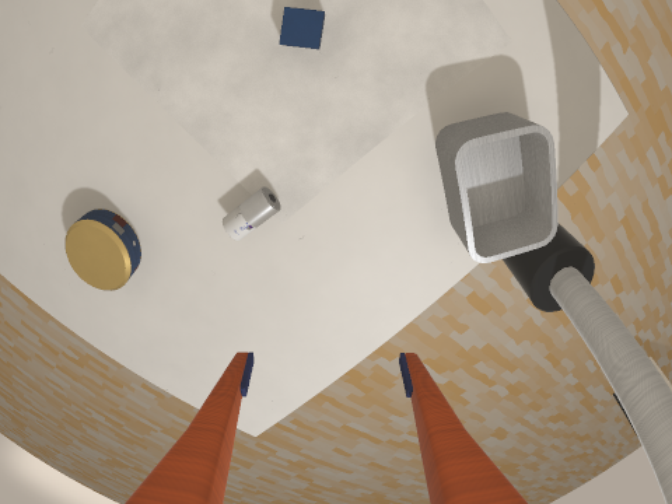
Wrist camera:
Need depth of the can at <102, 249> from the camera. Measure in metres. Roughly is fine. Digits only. 0.32
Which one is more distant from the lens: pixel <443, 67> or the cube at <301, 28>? pixel <443, 67>
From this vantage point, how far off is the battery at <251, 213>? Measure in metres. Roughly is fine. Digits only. 0.32
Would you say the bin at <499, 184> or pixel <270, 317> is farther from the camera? pixel <270, 317>
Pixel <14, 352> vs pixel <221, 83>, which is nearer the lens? pixel <221, 83>
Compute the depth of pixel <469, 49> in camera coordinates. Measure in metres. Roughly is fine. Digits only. 0.27
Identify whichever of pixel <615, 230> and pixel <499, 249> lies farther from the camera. pixel <615, 230>
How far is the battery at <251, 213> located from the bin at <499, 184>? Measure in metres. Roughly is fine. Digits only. 0.23
